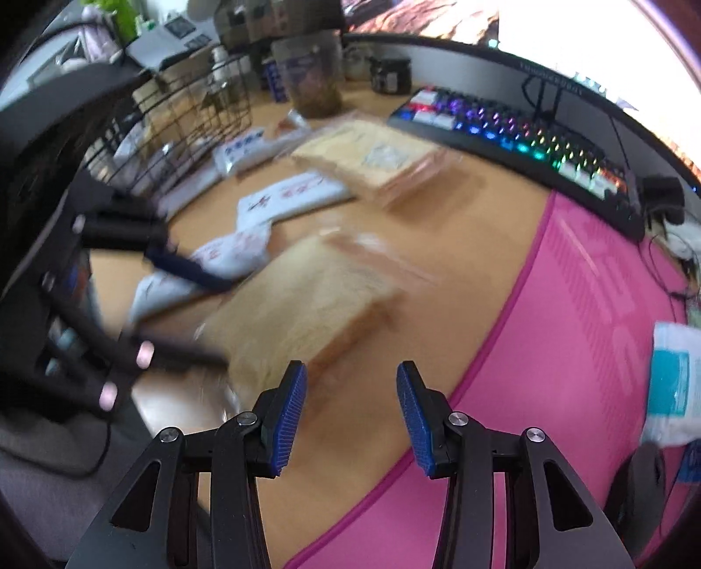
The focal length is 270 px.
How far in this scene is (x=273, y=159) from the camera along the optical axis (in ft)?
0.868

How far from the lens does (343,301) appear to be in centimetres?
14.8

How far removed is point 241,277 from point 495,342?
17.6 centimetres

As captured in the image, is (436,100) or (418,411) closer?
(418,411)

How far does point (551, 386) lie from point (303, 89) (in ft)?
1.281

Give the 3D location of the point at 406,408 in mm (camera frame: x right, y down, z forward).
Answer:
(22, 45, 99)

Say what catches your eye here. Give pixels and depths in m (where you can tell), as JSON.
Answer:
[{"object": "pink desk mat", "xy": [592, 306]}, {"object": "jar", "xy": [310, 74], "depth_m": 0.244}, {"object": "black wire basket", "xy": [184, 117]}]

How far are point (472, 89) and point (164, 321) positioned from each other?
544mm

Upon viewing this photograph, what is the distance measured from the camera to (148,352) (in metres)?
0.096

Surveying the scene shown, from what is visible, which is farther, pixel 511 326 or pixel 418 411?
pixel 511 326

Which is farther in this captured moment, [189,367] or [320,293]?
[320,293]

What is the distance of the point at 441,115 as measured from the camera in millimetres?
240

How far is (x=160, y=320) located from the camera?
180 millimetres

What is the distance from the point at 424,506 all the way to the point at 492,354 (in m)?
0.094

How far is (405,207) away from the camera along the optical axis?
20.4 cm

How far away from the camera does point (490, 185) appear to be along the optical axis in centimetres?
20.9

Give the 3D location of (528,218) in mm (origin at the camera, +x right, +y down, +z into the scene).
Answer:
(152, -65, 187)

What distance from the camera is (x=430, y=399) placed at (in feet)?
0.289
